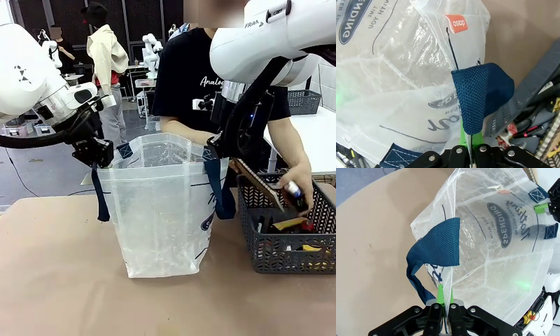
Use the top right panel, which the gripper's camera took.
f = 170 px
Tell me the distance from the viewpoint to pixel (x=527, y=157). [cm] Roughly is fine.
9 centimeters.

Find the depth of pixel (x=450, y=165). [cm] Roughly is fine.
9 centimeters.

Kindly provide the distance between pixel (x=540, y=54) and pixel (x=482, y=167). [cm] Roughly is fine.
32 centimeters.

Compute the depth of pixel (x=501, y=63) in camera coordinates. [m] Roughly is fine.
0.36 meters.

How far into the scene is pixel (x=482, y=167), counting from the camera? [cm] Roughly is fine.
8 centimeters.

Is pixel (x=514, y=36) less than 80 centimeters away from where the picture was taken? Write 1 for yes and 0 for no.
1

